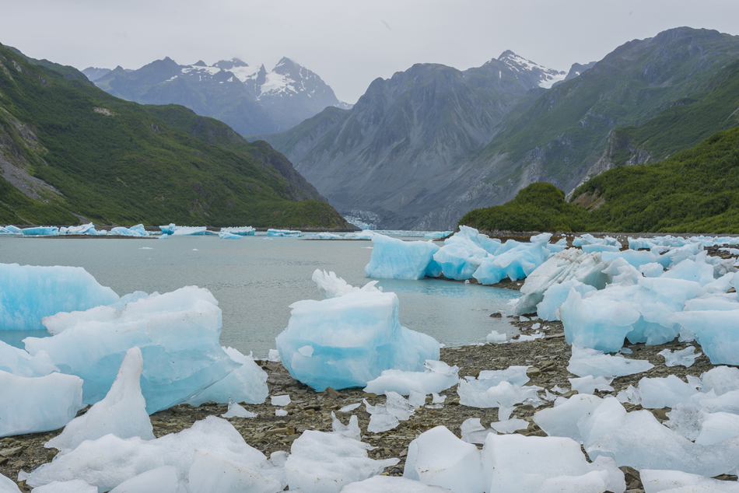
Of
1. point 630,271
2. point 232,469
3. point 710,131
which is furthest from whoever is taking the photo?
point 710,131

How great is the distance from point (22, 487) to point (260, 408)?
2011mm

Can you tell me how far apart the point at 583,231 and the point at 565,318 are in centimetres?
4311

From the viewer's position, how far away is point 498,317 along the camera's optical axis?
460 inches

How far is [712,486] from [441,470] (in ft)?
4.19

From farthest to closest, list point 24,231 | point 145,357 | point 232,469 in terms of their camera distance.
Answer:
1. point 24,231
2. point 145,357
3. point 232,469

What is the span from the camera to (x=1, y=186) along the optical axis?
228 ft

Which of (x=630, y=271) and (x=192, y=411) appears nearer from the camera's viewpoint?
(x=192, y=411)

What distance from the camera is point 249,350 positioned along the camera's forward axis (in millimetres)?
8195

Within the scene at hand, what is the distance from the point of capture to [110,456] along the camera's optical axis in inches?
109

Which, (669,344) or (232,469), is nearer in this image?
(232,469)

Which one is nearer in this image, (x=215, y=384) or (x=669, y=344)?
(x=215, y=384)

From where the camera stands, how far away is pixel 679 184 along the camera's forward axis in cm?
3994

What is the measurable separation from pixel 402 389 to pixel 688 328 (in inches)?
120

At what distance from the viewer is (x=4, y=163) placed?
77.8 meters

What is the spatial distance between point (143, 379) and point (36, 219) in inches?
3168

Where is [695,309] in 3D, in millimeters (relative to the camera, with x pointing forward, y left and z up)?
(5129, -3701, -710)

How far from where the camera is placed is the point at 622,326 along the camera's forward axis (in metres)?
5.81

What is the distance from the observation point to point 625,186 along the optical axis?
4628 centimetres

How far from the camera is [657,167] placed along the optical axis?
47.4m

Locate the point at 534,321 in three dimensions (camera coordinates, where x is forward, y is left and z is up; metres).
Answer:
(10.64, -3.87, -1.77)

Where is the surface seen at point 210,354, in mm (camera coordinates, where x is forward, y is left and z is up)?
(4223, 1486, -1013)

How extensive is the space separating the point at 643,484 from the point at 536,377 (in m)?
2.87
